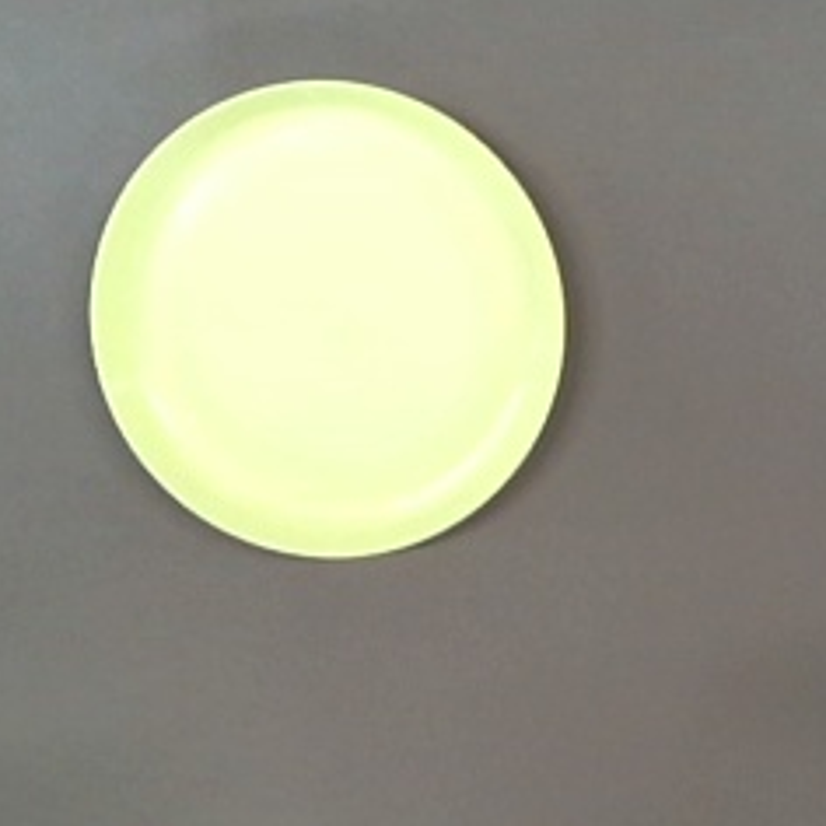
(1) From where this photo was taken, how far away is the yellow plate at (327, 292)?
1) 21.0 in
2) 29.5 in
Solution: 1) 21.0 in
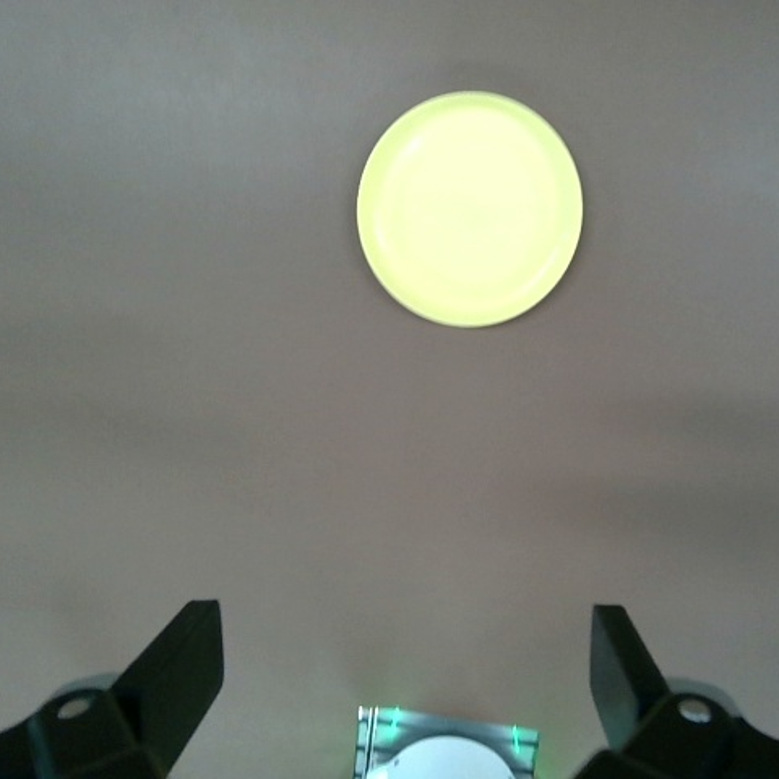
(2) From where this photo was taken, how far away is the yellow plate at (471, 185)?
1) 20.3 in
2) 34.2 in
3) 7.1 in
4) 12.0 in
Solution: 1) 20.3 in
